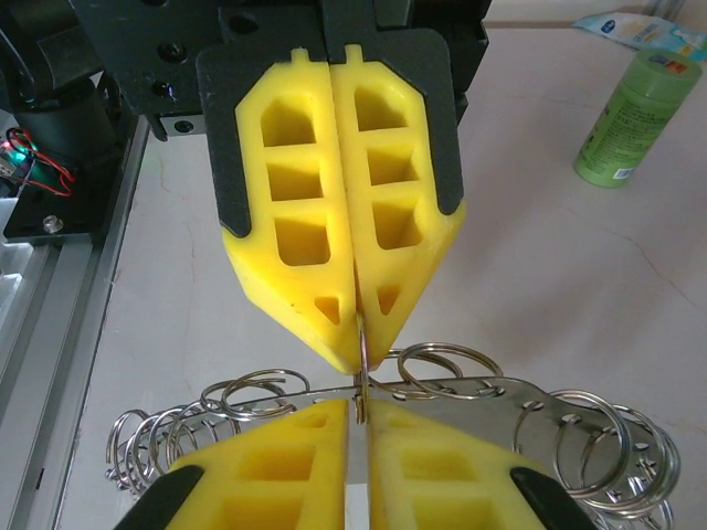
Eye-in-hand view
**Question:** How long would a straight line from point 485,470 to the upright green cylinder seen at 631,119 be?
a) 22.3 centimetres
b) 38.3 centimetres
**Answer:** b

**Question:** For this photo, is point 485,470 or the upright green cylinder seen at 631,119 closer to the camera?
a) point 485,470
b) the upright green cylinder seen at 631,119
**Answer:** a

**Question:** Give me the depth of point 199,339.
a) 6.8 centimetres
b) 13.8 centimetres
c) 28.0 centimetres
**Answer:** c

